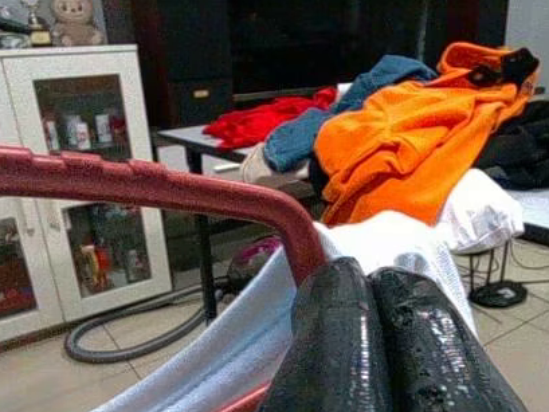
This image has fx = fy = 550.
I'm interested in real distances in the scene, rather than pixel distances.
Question: What's the length of the vector from the spot at (228, 320) to the spot at (265, 112)?
Answer: 96.7 centimetres

Question: Please verify whether the lens is less than 30 centimetres from the spot at (228, 320). Write 1 for yes and 0 for no.
Answer: 1

Question: Estimate the camera's range to the spot at (195, 385).
Answer: 15.5 centimetres

